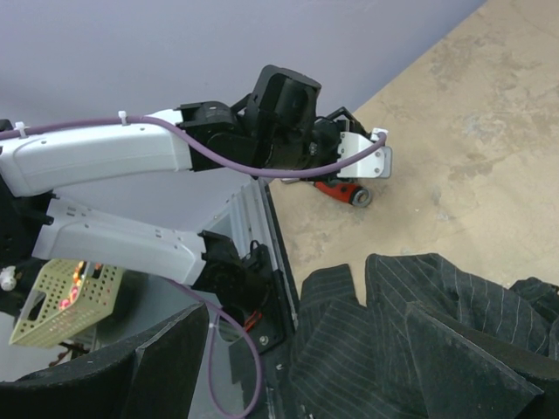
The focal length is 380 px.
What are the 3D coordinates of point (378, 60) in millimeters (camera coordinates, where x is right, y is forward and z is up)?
(188, 705, 282)

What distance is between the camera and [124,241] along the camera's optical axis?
481 mm

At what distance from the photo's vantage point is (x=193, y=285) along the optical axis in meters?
0.55

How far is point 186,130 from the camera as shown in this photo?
15.80 inches

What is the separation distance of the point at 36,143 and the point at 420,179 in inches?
18.56

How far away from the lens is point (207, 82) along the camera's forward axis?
0.69 meters

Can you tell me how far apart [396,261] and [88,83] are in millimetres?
586

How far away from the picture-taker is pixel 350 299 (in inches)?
20.31

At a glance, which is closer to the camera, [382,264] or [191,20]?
[382,264]

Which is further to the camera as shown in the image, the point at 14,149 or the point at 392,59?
the point at 392,59

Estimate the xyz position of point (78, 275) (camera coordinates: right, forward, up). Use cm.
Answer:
(-49.0, 96.5, -16.2)

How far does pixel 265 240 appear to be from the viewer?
708mm

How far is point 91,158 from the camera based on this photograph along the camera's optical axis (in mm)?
401

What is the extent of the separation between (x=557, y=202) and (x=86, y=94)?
2.358ft

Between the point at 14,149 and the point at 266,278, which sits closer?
the point at 14,149

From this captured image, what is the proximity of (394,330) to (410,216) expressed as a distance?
0.22 meters

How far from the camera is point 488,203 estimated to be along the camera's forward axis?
0.45 metres

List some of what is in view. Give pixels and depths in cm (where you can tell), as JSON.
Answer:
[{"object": "fabric", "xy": [307, 319], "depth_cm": 53.8}, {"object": "pale basket", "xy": [66, 301]}]
